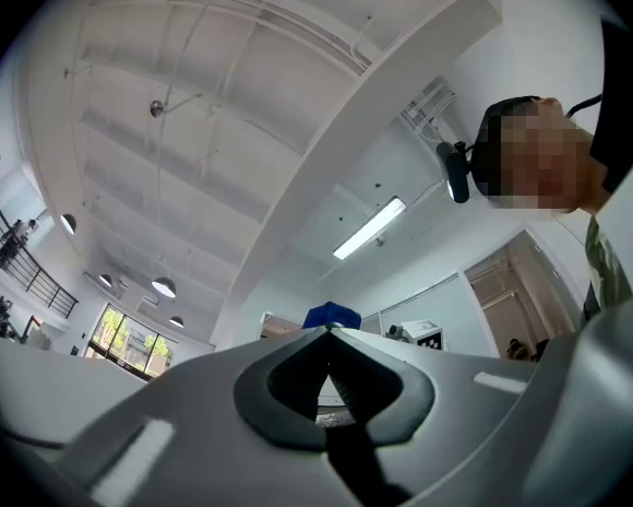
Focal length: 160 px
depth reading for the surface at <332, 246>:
11.2 feet.
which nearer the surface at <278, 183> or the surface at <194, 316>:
The surface at <278, 183>.
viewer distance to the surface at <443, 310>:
5.6 feet.
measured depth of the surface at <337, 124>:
2.0 feet.
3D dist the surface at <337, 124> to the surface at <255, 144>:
6.4 feet.
